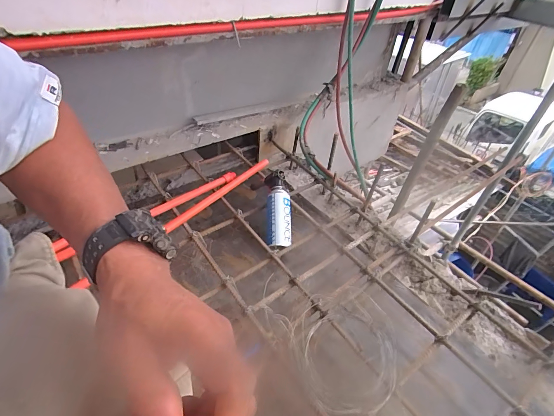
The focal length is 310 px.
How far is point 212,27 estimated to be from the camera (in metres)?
0.787

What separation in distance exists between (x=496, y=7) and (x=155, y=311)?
198.5cm

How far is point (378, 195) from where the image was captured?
2.828 metres

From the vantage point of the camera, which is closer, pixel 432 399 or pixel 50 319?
pixel 50 319

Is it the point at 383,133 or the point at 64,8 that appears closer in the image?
the point at 64,8

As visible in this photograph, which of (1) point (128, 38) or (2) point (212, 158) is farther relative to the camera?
(2) point (212, 158)

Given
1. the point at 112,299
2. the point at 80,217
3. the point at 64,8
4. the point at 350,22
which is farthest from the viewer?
the point at 350,22

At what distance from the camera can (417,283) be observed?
0.812 meters

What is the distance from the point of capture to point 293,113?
3.956 ft

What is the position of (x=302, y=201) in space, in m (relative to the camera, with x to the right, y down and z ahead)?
(0.086, -0.021, 1.030)

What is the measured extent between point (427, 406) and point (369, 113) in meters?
1.270

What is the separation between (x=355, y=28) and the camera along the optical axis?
3.782 feet

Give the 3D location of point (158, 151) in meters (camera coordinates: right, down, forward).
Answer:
(-0.358, -0.169, 0.942)

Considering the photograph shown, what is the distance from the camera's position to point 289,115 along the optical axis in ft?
3.924

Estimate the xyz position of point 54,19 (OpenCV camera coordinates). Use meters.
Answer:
(-0.429, -0.362, 0.603)

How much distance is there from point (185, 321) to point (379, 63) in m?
1.568

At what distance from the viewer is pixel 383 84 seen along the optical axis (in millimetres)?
1483

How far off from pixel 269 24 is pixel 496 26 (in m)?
1.444

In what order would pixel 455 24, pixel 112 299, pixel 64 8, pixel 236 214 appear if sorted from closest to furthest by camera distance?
pixel 112 299
pixel 64 8
pixel 236 214
pixel 455 24

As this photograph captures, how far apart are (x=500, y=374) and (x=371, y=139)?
1.228 m

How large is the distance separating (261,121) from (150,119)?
1.199 feet

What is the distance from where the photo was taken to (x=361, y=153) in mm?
1714

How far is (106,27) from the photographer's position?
0.661 m
